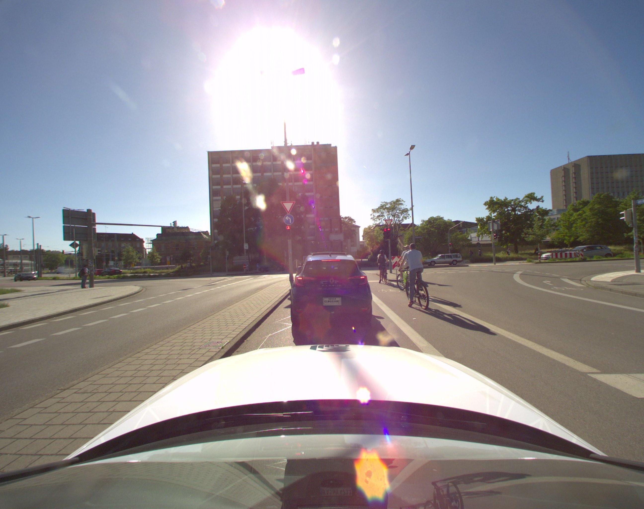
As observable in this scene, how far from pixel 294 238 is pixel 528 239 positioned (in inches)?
1642

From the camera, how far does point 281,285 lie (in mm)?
11212

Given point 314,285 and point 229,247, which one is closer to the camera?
point 314,285

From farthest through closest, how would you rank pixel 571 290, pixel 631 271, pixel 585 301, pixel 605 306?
pixel 631 271
pixel 571 290
pixel 585 301
pixel 605 306

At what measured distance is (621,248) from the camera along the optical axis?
41.6m

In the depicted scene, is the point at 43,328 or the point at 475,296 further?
the point at 475,296

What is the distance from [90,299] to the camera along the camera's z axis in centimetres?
1129

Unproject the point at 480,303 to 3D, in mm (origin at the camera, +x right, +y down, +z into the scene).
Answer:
(4510, 1466, 7051)

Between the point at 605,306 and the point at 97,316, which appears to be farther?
the point at 97,316

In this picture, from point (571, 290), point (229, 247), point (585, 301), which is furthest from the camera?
point (229, 247)

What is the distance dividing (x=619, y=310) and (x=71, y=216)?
97.7 ft

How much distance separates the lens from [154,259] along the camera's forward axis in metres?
56.8

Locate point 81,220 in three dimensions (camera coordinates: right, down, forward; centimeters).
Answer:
(-1946, -254, 1914)

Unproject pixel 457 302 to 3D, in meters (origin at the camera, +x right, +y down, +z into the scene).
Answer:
(3.97, 1.48, 7.33)

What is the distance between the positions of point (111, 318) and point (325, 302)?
6.41 m

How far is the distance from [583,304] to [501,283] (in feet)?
14.3

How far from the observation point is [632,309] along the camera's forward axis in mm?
6005

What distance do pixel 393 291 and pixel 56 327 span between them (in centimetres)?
1018

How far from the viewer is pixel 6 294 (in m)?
16.1

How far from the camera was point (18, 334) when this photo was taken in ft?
18.6

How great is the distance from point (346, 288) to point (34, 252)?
8795cm

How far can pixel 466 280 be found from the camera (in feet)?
41.4

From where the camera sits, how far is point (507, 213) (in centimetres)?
4559
